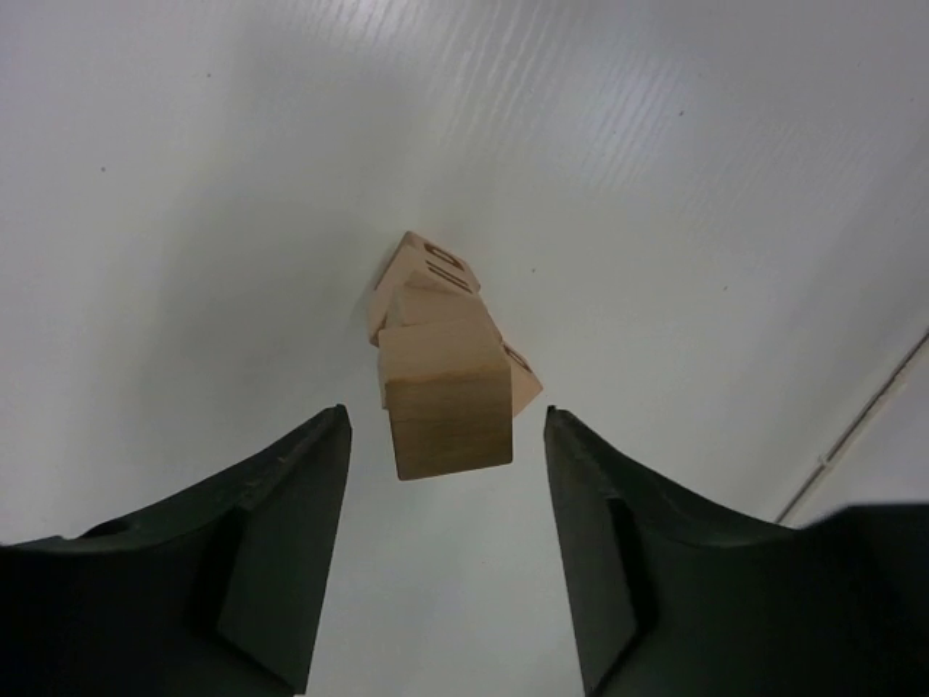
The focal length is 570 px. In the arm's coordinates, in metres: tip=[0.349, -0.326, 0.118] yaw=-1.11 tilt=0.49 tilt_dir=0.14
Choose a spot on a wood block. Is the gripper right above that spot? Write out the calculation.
Wood block: at (411, 269)
Going straight down, the gripper lands at: (444, 419)
Offset right in the image: about -0.003 m
Offset up in the image: about 0.026 m
Image right, in the arm's axes = (cos(yaw), sin(yaw)) = (cos(-1.11), sin(-1.11)) = (0.445, -0.896)
Image up, in the arm's axes = (-sin(yaw), cos(yaw)) = (0.896, 0.445)
Move = offset right * image right + offset up * image up = -0.003 * (0.445, -0.896) + 0.026 * (0.896, 0.445) = (0.022, 0.014) m
Goal = tip + move = (0.349, -0.326) + (0.022, 0.014) = (0.371, -0.312) m
Distance to move = sqrt(0.022^2 + 0.014^2) = 0.026 m
Lined up (within 0.02 m)? 0.026 >= 0.02, so no
